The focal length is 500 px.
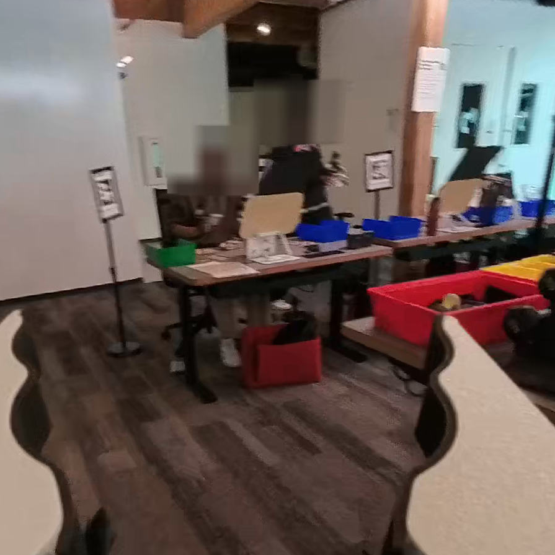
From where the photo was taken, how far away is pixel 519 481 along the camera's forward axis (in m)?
0.079

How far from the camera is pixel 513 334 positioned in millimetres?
1107

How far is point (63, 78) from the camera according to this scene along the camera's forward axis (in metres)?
4.676

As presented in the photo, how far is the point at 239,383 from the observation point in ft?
9.327

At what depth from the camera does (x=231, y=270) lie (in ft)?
8.277

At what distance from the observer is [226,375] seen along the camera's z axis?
9.635 feet

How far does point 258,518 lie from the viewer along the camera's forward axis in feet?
5.526
